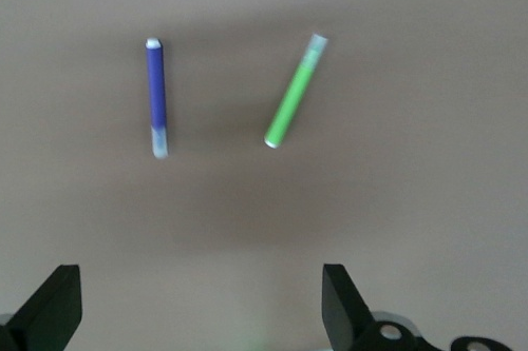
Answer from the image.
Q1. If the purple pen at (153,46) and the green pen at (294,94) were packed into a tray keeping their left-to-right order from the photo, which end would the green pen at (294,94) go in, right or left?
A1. right

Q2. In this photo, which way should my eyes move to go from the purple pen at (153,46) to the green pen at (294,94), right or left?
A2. right

